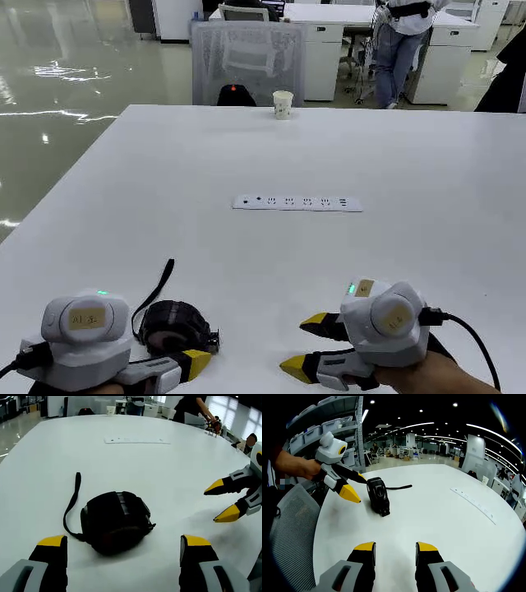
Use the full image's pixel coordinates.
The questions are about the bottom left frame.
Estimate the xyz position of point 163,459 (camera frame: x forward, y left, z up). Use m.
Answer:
(0.389, -0.110, 0.116)

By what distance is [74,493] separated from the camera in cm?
23.2

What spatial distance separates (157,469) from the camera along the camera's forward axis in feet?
1.115

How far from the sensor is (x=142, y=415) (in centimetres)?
257.5

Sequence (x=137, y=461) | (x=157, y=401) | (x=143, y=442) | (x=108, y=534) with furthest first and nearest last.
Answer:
1. (x=157, y=401)
2. (x=143, y=442)
3. (x=137, y=461)
4. (x=108, y=534)

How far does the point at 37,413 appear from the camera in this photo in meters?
2.982

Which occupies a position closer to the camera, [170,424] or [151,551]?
[151,551]

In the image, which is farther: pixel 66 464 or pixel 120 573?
pixel 66 464

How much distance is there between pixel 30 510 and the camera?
0.183 metres

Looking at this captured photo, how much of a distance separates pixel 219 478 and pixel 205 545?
0.424m

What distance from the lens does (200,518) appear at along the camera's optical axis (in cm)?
23.5

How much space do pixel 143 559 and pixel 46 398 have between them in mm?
5616

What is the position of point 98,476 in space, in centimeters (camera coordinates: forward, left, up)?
(28.5, 7.8, 4.3)

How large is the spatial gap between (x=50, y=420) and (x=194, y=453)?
3.440 feet

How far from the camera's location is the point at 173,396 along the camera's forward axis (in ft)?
13.601

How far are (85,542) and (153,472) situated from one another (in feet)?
0.805

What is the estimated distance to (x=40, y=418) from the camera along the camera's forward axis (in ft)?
9.996

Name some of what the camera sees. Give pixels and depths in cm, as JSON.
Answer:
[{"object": "tape measure", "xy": [114, 521], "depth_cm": 12.0}]
